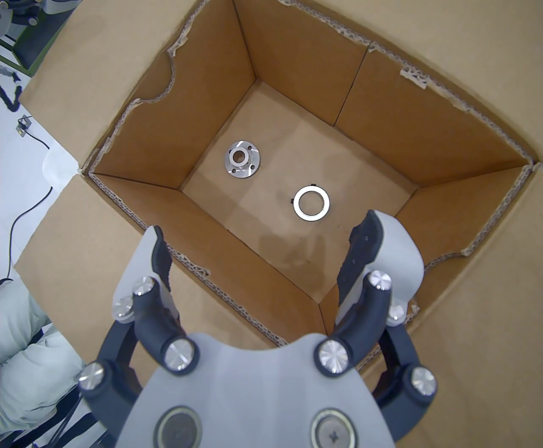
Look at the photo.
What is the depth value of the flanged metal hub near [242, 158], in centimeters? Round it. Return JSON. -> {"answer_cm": 31}
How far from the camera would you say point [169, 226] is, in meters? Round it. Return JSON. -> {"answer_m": 0.21}
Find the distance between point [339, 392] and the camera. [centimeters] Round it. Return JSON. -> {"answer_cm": 5}
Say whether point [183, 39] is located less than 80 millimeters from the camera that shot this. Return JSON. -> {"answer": false}
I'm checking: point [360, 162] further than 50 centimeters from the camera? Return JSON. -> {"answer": false}
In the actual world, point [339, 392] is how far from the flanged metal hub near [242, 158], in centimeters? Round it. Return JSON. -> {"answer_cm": 30}
